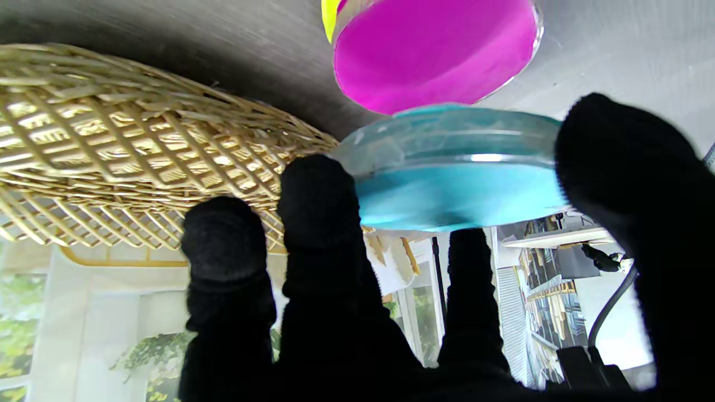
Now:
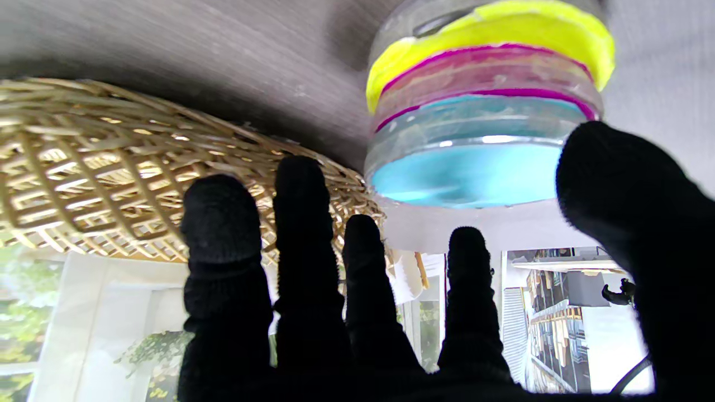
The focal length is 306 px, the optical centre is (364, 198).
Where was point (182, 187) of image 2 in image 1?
[155, 136]
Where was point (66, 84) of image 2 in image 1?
[29, 48]
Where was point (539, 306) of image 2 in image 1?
[533, 283]
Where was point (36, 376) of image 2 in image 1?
[28, 389]
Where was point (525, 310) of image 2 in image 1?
[520, 287]
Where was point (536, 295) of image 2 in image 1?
[529, 272]
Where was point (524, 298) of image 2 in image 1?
[518, 276]
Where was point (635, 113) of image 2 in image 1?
[583, 36]
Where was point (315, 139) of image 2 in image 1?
[287, 98]
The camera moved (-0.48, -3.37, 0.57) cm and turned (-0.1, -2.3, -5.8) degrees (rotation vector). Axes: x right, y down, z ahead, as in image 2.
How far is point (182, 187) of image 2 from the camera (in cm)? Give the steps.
Match in image 1: (155, 136)
Lens distortion: small
Without the rotation = (155, 136) rotated by (0.1, 2.3, 5.8) degrees = (180, 117)
Disparity in y = 117 - 187 = -70 px
Pixels from centre = 117 - 198 = -81 px
Depth = (focal length × move down - pixels from centre × move ahead) / disparity = (306 × (-3.37) - (-81) × 0.57) / (-70) = (-1031.22 - (-46.17)) / (-70) = -985.05 / (-70) = 14.1 cm
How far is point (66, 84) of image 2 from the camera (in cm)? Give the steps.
Match in image 1: (29, 48)
Lens distortion: too large to triangulate
Depth ≈ 13.9 cm
